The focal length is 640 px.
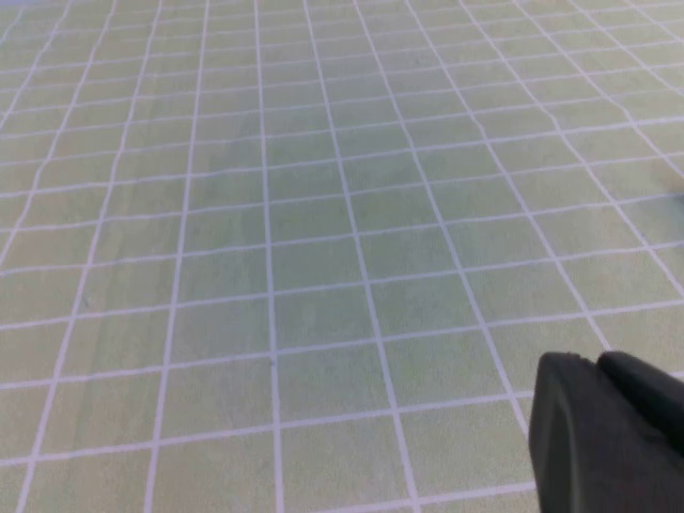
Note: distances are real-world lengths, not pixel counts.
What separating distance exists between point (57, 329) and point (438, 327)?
0.198 metres

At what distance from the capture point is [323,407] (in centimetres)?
28.9

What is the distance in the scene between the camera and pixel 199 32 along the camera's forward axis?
0.659 meters

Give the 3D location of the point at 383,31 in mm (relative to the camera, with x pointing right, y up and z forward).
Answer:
(43, 225, 624)

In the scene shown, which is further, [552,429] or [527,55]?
[527,55]

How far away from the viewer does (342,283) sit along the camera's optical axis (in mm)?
351

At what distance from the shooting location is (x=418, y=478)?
259mm

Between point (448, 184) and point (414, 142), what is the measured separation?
0.192 ft

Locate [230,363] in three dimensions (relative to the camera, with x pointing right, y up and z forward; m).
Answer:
(-0.052, -0.048, 0.313)

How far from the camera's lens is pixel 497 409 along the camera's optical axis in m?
0.281

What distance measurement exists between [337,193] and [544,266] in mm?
139

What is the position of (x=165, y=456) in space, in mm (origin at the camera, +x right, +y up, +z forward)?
(-73, -81, 276)

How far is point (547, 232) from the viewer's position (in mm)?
371

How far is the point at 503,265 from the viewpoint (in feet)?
1.155

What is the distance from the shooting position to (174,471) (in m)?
0.269

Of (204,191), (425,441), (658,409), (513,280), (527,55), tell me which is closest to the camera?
(658,409)

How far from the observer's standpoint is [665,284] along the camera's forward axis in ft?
1.089

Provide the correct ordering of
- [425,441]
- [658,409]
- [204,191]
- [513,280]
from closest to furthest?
1. [658,409]
2. [425,441]
3. [513,280]
4. [204,191]

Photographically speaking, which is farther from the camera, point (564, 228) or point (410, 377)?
point (564, 228)

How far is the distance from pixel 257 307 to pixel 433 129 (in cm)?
21.0

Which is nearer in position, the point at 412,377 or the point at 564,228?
the point at 412,377

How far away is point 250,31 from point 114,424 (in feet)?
1.553

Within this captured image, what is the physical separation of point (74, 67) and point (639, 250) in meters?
0.516
